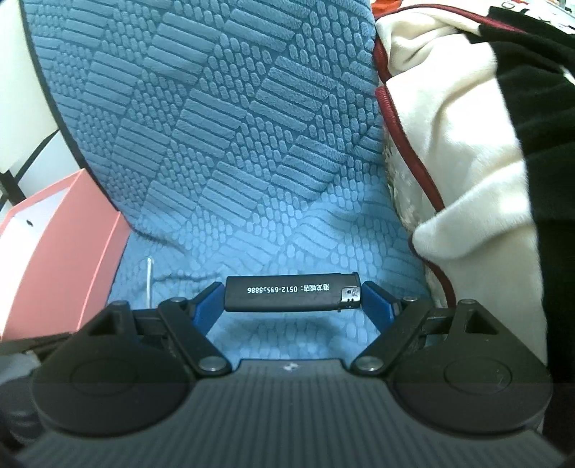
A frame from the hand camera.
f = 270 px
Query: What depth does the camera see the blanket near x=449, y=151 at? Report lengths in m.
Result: 0.130m
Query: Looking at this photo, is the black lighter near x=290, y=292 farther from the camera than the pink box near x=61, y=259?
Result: No
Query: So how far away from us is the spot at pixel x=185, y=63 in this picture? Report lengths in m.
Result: 0.187m
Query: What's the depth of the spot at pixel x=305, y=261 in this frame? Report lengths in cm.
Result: 27.2cm
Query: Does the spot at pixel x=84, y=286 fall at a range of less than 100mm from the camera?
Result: No
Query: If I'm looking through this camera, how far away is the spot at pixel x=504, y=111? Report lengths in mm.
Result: 101mm
